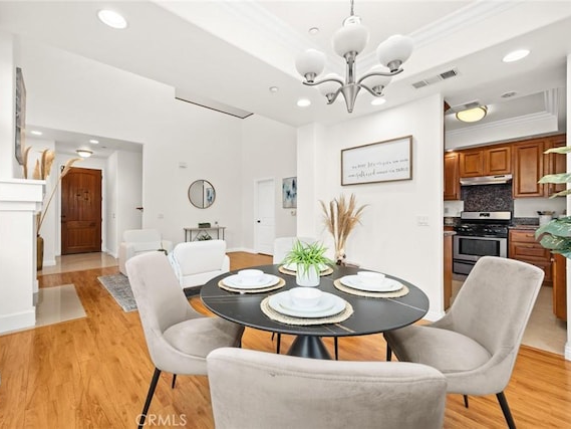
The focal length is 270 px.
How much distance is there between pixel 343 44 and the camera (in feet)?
5.06

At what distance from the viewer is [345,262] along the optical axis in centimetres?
362

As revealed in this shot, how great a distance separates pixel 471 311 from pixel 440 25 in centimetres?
228

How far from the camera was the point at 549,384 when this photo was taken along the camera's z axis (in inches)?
72.8

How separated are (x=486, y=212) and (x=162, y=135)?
6.85 m

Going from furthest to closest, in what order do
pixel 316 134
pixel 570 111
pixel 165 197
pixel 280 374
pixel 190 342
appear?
pixel 165 197, pixel 316 134, pixel 570 111, pixel 190 342, pixel 280 374

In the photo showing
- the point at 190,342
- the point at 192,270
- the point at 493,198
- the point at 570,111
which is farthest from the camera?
the point at 493,198

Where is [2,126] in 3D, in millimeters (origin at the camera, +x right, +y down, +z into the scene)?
(-2642, -824, 2401)

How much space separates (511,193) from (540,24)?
361 centimetres

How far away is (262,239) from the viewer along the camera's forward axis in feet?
24.0

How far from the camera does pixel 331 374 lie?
1.65 ft

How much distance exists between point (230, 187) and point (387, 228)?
517 centimetres

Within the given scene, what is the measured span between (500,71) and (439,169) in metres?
0.95

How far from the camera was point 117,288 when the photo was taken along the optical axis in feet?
12.5

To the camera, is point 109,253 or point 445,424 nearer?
point 445,424

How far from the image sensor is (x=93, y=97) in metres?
5.18

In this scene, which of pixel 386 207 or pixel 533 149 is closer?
pixel 386 207

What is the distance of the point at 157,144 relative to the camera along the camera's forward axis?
611cm

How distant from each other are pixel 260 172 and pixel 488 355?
6.48 meters

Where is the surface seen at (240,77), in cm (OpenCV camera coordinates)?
(-43, -129, 251)

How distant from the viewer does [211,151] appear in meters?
7.14

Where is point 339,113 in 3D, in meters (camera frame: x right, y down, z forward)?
(0.69, -1.31, 3.48)

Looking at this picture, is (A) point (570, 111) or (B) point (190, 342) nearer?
(B) point (190, 342)
